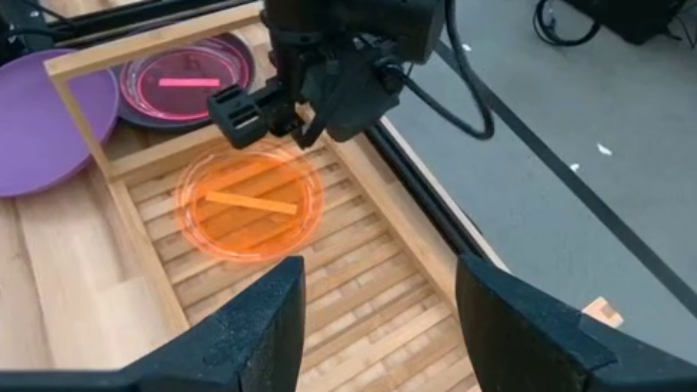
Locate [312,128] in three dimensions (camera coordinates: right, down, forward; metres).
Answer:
(-0.029, -0.054, 0.367)

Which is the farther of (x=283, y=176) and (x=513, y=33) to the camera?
(x=513, y=33)

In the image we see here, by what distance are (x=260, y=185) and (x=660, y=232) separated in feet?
5.50

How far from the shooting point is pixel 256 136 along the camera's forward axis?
383 millimetres

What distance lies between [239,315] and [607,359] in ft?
0.17

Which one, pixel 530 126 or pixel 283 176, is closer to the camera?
pixel 283 176

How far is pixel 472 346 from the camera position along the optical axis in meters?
0.10

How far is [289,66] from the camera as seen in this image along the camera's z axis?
1.171 feet

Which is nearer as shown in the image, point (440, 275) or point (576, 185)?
point (440, 275)

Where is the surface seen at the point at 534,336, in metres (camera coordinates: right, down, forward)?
(0.029, 0.022, 0.073)

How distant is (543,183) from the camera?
5.731 feet

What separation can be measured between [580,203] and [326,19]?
164.3cm

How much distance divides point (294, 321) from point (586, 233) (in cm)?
176.8

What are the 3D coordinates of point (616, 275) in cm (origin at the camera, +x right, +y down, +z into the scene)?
(89.0, 26.3, 155.5)

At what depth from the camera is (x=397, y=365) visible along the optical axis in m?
0.43

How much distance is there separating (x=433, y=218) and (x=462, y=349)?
14.7 centimetres

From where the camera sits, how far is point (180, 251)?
470 mm

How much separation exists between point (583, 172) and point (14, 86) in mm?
1808

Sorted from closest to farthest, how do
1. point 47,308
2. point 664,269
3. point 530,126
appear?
point 47,308 < point 664,269 < point 530,126

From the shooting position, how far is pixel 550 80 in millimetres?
2092

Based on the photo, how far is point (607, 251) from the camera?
1606mm

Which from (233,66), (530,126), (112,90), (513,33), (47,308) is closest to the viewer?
(47,308)

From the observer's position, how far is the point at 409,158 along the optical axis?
21.98 inches
